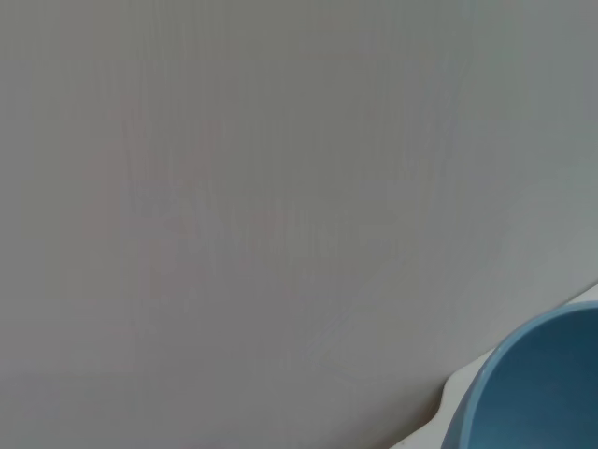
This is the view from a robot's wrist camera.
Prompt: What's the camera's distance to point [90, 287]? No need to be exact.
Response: 25 centimetres.

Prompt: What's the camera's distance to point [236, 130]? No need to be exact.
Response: 26 centimetres.

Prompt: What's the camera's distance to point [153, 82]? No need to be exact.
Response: 23 centimetres.

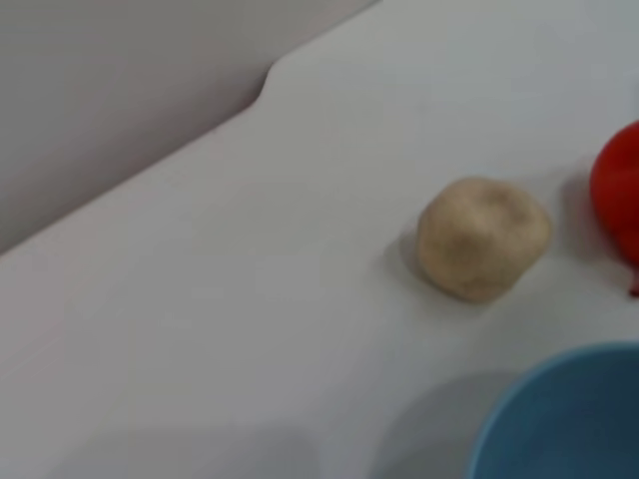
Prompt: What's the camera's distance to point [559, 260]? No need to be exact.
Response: 33 centimetres.

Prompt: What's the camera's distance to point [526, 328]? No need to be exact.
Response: 30 centimetres.

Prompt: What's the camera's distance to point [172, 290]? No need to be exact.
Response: 30 centimetres.

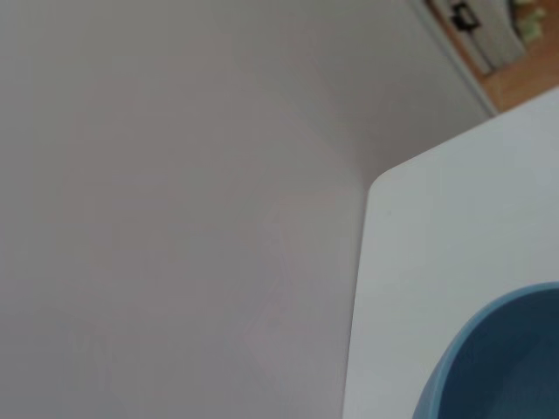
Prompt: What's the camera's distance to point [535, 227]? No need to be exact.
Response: 46 centimetres.

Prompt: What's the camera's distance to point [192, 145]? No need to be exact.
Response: 47 centimetres.

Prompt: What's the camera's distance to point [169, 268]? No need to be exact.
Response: 41 centimetres.

